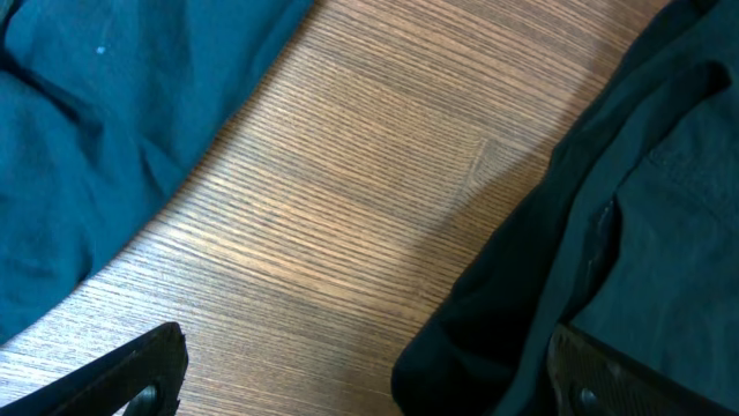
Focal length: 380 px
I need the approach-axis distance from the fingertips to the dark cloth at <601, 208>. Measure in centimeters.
Approx. 8.6 centimeters

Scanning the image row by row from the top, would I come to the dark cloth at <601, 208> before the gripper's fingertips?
Yes

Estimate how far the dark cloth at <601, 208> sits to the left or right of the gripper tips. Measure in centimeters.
10.9 centimeters right

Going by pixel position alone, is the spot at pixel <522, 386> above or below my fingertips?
Below

